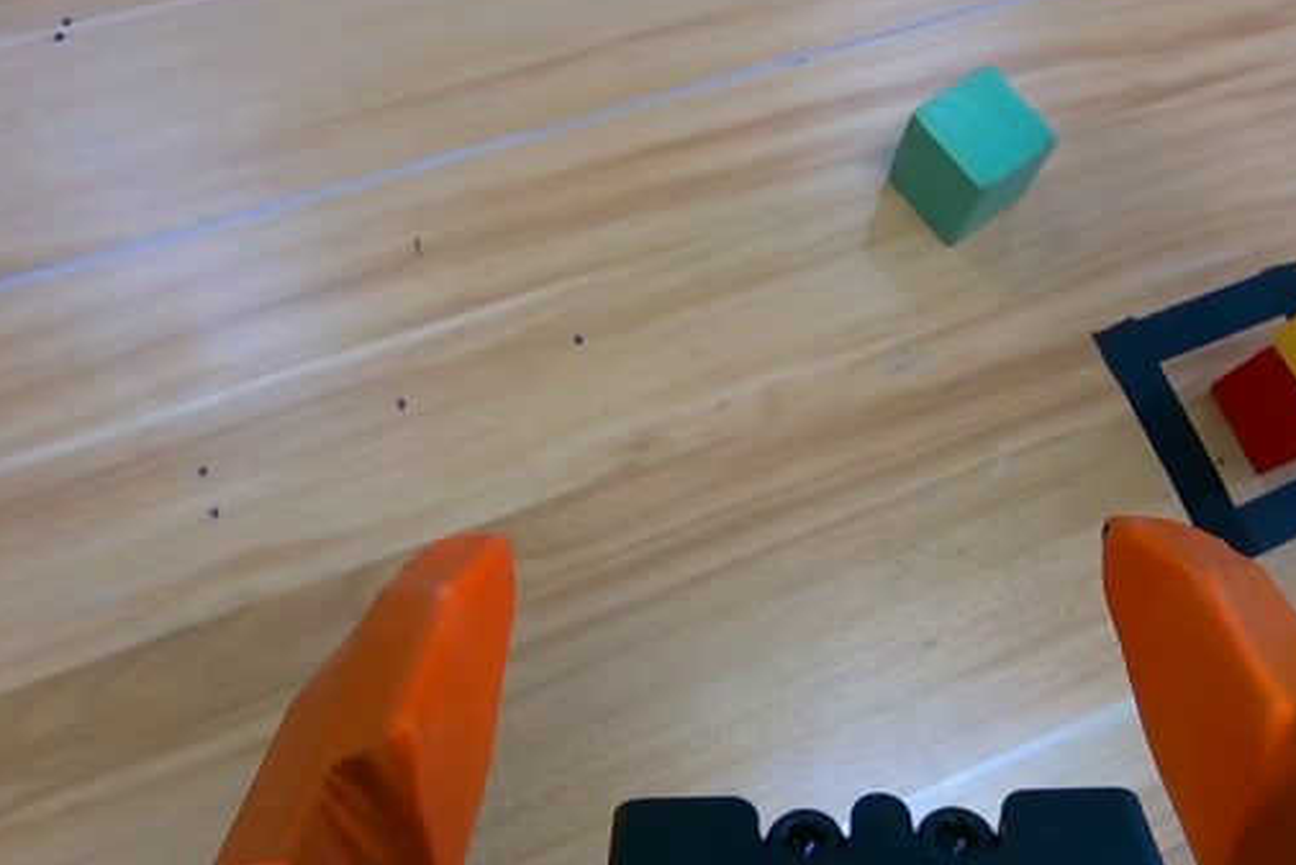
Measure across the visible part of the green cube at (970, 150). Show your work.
Real size ≈ 5.6 cm
Edge pixels: (910, 207), (1025, 100)
Apparent size = √((1025 - 910)² + (207 - 100)²) = 157 px
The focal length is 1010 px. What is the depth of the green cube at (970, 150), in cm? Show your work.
Depth = focal length × real size / apparent size = 1010 × 5.6 / 157 = 36.0 cm
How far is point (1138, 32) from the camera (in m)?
0.438
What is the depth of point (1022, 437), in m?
0.380
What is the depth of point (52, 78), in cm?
37.7
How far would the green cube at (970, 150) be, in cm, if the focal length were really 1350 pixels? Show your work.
Depth = focal length × real size / apparent size = 1350 × 5.6 / 157 = 48.2 cm
